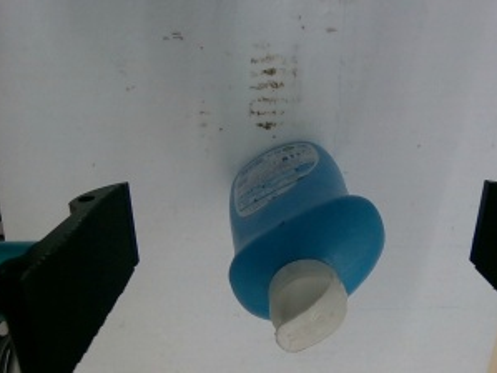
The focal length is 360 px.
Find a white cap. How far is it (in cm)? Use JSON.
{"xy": [306, 288], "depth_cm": 14.5}
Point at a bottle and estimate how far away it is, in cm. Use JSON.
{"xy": [306, 227], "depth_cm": 16.9}
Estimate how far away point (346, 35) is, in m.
0.300
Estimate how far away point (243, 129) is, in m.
0.317
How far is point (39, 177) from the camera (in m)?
0.320
